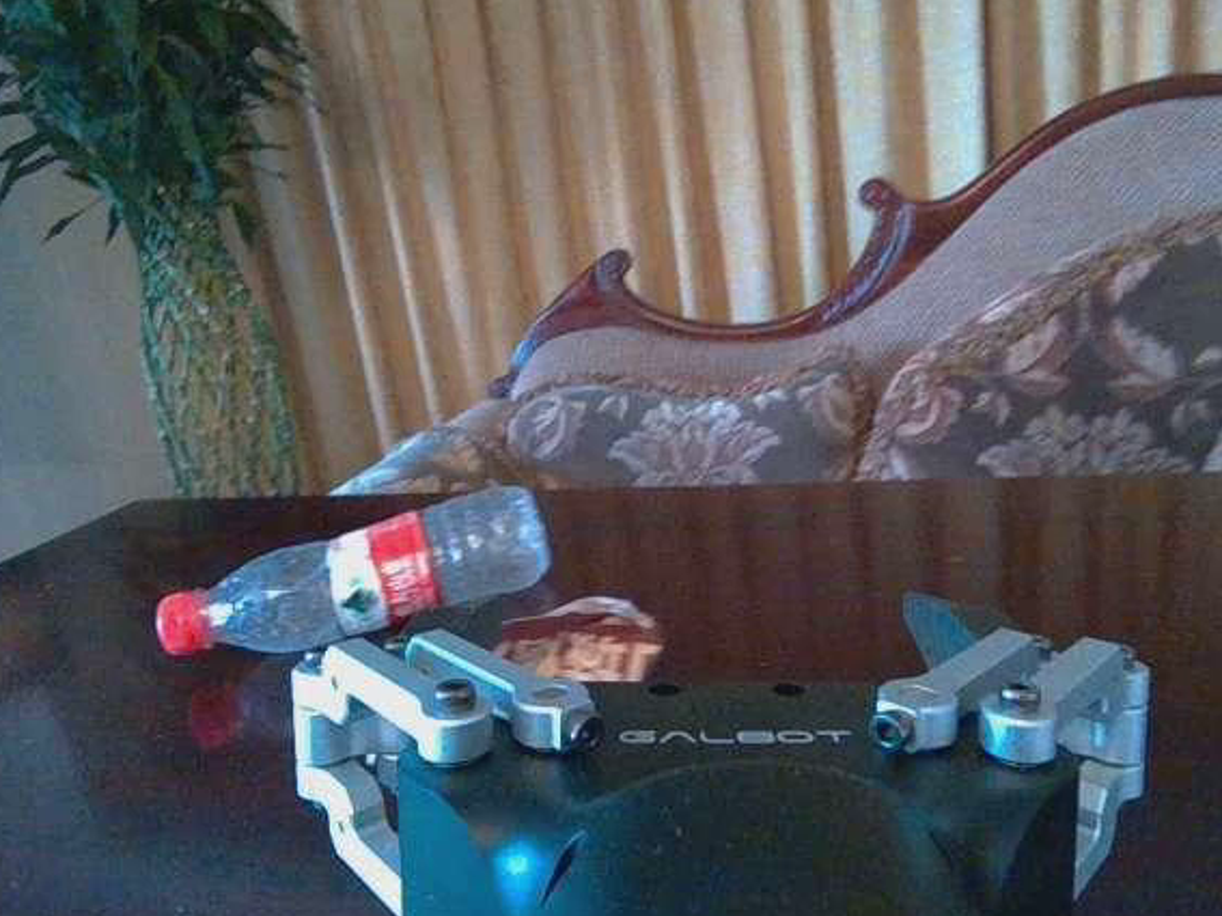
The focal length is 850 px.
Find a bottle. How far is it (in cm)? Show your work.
Pixel: (298, 598)
Opposite edges: (161, 636), (544, 527)
Size in the image = √((544 − 161)² + (636 − 527)²) = 398 px
True size ≈ 20.8 cm
Distance = focal length × true size ÷ size in the image = 850 × 20.8 ÷ 398 = 44.4 cm
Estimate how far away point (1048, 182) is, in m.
1.533
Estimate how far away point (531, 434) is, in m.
1.642
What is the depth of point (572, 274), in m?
2.413
